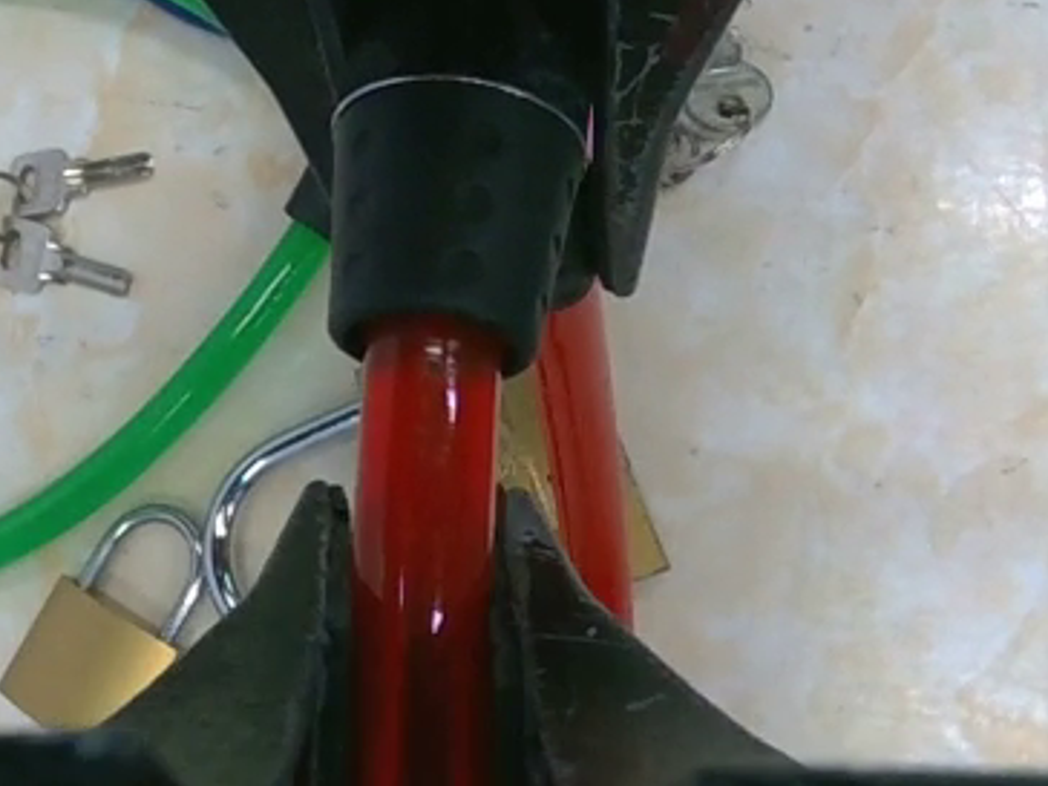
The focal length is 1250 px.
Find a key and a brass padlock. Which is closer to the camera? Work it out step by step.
Key: pixel (38, 260), depth ≈ 32.5 cm
Brass padlock: pixel (90, 660), depth ≈ 28.8 cm
Comparison: 28.8 < 32.5
Closer to the camera: brass padlock
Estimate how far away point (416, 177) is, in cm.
11.3
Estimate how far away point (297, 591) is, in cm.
10.7
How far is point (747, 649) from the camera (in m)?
0.264
